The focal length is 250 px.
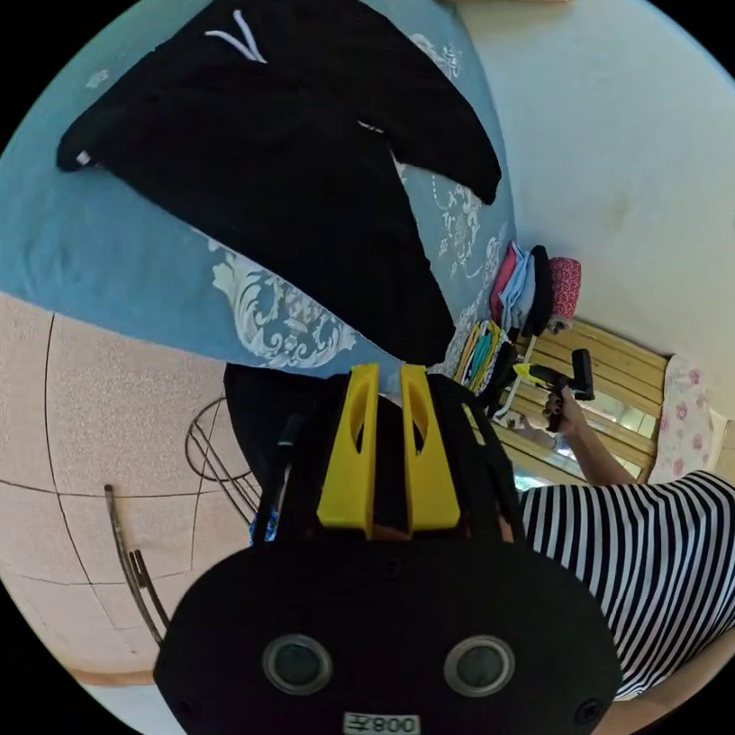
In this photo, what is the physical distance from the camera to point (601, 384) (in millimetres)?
1245

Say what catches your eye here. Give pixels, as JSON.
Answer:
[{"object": "black shorts", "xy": [295, 161]}, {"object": "blue patterned bed cover", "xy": [88, 252]}]

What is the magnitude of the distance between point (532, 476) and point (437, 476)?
2.082 m

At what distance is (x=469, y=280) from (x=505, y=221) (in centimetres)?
40.3

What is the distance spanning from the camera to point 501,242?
0.913m

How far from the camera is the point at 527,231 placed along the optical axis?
98.2 cm

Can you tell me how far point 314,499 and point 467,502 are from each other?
0.146 feet

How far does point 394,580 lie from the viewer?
1.66 inches

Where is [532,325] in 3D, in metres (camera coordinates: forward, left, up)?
(1.002, -0.761, 0.202)

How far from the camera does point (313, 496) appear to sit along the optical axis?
67mm

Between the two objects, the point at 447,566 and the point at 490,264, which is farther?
the point at 490,264

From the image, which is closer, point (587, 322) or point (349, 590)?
point (349, 590)

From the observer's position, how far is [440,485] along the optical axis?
2.67 inches

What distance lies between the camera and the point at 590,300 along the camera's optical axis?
1.113 meters

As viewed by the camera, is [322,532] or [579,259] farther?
[579,259]

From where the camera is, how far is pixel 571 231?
0.803 metres

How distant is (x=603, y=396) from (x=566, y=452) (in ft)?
1.633

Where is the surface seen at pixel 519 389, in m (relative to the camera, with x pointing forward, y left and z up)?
(1.685, -1.146, -0.161)
